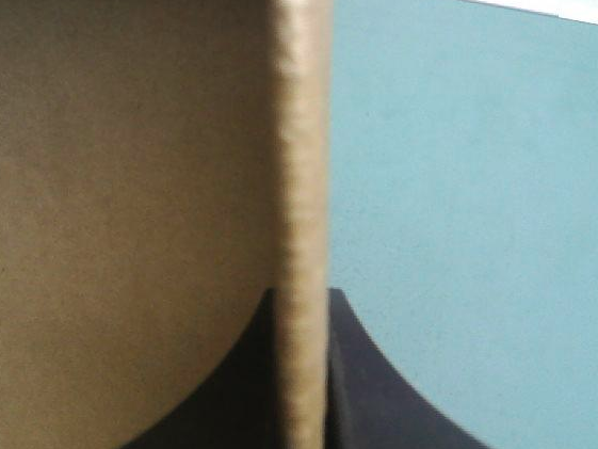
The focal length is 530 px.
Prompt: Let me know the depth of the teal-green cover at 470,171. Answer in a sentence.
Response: The camera is separated from the teal-green cover at 470,171 by 45.3 cm.

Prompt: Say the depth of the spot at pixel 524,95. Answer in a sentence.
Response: The range from the camera to the spot at pixel 524,95 is 47.4 cm.

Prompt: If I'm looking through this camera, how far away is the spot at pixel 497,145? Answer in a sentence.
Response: The camera is separated from the spot at pixel 497,145 by 46.0 cm.

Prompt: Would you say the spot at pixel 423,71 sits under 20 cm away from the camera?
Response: no

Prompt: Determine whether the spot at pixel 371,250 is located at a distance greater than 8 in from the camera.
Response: yes

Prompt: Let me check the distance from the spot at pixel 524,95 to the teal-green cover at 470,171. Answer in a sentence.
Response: The actual distance between the spot at pixel 524,95 and the teal-green cover at 470,171 is close to 9.3 cm.

